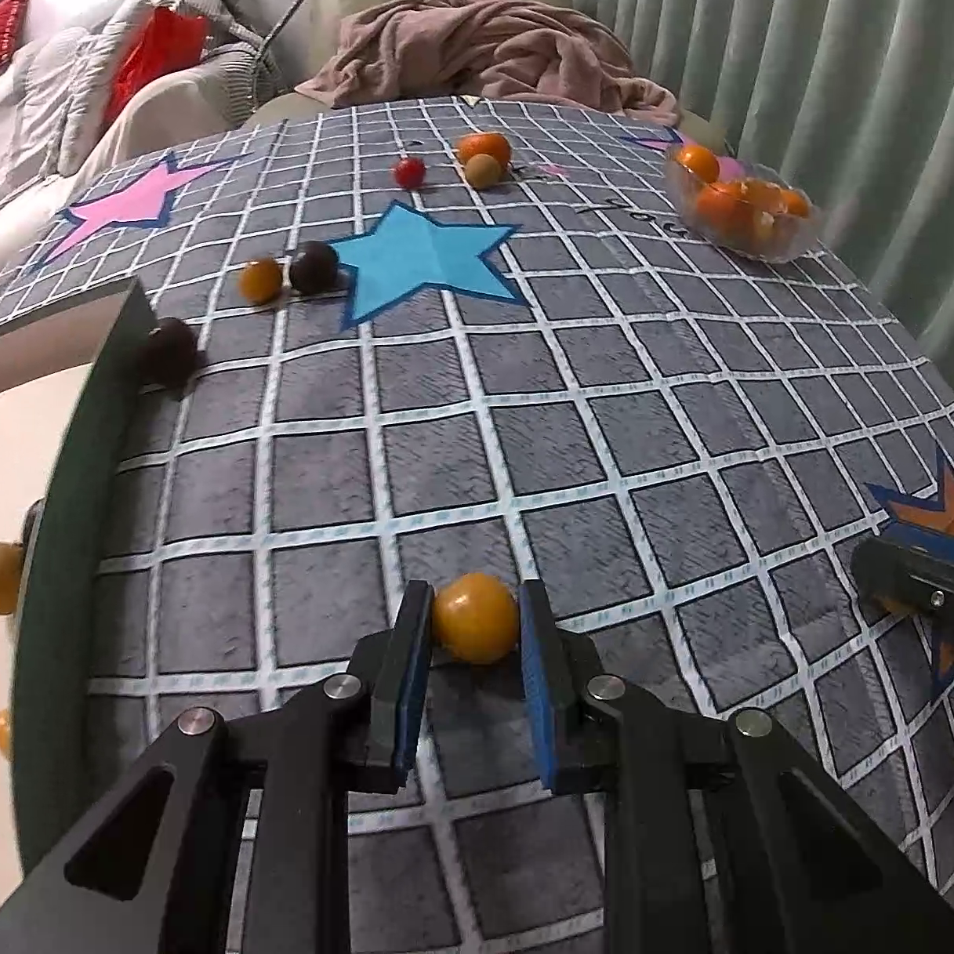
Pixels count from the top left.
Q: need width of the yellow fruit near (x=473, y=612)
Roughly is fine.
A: 2 cm
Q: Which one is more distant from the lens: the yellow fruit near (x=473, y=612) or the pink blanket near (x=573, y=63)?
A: the pink blanket
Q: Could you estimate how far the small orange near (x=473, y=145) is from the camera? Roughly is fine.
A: 29 cm
